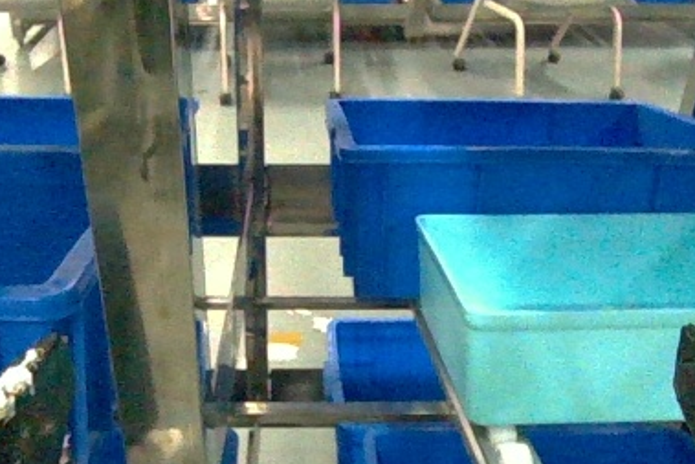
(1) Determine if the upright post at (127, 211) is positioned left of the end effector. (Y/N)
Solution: Y
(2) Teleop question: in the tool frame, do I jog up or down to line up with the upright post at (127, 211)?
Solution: down
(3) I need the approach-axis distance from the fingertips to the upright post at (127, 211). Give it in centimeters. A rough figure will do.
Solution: 16 centimeters
